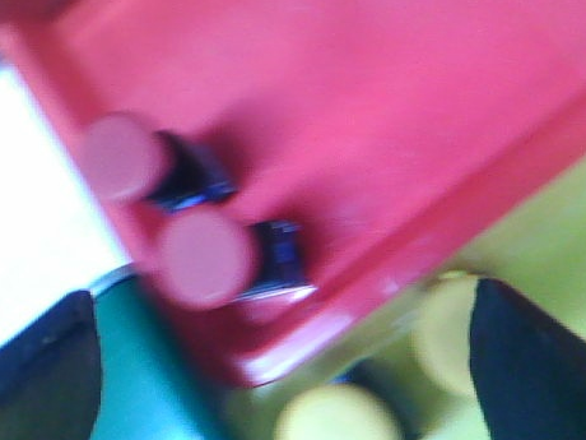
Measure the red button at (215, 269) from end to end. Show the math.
Actual size ≈ 3.7 cm
Edge pixels: (162, 233), (244, 289)
Size in the image = √((244 - 162)² + (289 - 233)²) = 99 px
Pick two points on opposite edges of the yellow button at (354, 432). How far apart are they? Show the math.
Actual size ≈ 4.1 cm
Edge pixels: (275, 432), (400, 432)
Size in the image = 400 - 275 = 125 px
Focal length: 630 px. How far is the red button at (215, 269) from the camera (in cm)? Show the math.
Distance from the camera = focal length × actual size / size in the image = 630 × 3.7 / 99 = 23.5 cm
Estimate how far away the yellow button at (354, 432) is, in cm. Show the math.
Distance from the camera = focal length × actual size / size in the image = 630 × 4.1 / 125 = 20.7 cm
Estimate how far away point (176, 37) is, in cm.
33.3
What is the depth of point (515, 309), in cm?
9.9
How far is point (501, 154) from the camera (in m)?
0.27
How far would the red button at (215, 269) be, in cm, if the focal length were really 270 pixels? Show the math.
Distance from the camera = focal length × actual size / size in the image = 270 × 3.7 / 99 = 10.1 cm
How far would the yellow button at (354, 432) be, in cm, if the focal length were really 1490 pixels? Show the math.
Distance from the camera = focal length × actual size / size in the image = 1490 × 4.1 / 125 = 48.9 cm
